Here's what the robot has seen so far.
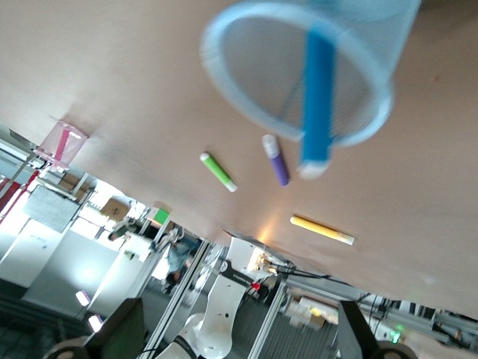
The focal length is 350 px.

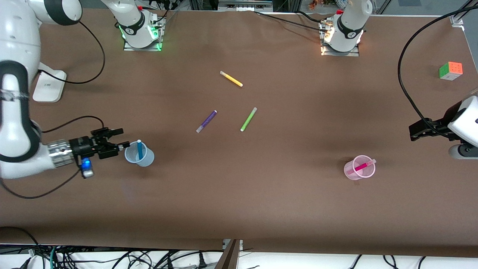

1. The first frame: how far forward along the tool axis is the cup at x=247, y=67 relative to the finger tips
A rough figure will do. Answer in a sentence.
The gripper's remaining advance to be level with the cup at x=247, y=67 is 4 cm.
